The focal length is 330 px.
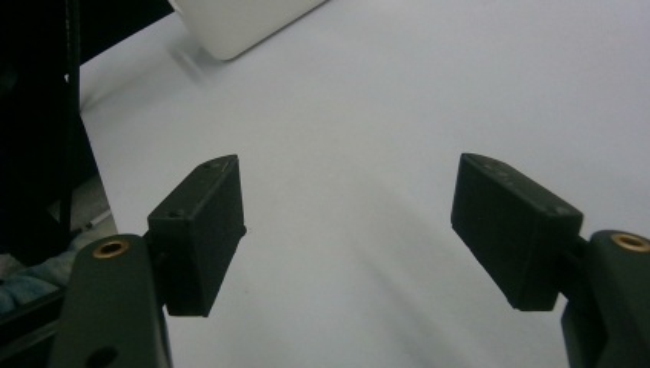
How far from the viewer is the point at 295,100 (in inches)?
11.39

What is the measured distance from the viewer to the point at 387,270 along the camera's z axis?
0.176m

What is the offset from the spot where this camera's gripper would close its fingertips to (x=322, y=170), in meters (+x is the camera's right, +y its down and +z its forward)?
(-0.010, -0.015, 0.119)

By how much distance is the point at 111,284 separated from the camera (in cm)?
6.0

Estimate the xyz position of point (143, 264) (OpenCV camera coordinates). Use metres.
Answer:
(-0.036, 0.016, 0.066)

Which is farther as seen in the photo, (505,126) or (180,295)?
(505,126)

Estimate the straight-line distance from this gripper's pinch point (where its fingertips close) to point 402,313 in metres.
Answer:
0.080

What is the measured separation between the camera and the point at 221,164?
0.097 meters

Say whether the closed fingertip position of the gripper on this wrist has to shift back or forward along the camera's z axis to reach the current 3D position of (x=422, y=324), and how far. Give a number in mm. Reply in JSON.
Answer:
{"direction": "forward", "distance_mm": 43}

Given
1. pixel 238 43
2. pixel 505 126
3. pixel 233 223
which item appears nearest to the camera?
pixel 233 223

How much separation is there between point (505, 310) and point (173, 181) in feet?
0.796

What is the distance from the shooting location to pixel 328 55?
0.316 metres

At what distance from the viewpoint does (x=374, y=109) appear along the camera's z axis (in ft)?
0.834

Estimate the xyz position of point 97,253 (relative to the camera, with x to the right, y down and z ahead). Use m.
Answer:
(-0.047, 0.015, 0.069)

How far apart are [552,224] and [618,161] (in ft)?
0.498

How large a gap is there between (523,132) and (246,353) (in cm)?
20.5

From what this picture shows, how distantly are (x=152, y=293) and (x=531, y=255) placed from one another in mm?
79

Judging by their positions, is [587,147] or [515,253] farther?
[587,147]

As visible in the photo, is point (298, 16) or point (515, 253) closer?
point (515, 253)

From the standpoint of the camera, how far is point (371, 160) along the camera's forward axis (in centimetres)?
22.5

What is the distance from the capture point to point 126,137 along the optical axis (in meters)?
0.329

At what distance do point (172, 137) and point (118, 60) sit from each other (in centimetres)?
23.0

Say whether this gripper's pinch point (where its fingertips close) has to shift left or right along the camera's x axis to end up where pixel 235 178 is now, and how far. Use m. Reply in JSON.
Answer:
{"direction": "left", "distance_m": 0.035}

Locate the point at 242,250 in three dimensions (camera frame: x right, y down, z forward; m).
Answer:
(-0.051, 0.042, 0.210)

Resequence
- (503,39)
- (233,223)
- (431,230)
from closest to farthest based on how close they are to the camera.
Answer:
(233,223) → (431,230) → (503,39)

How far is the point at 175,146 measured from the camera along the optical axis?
0.977 ft

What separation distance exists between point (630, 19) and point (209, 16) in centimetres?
34.3
